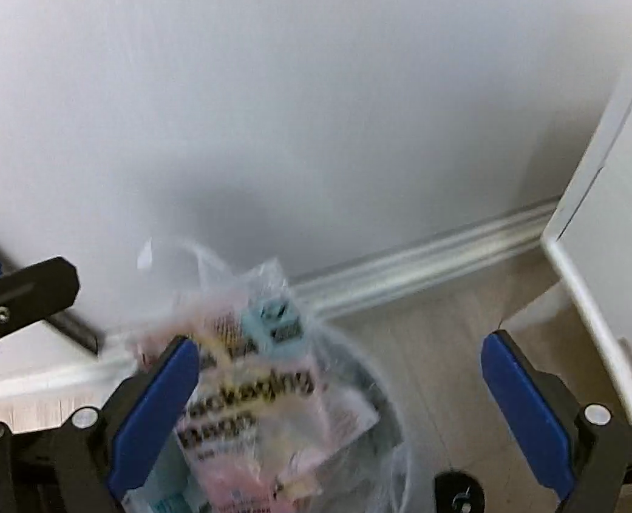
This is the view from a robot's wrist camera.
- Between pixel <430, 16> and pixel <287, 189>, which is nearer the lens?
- Pixel <430, 16>, I think.
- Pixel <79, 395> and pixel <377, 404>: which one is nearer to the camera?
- pixel <377, 404>
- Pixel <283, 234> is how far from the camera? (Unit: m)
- Looks like 0.473 m.
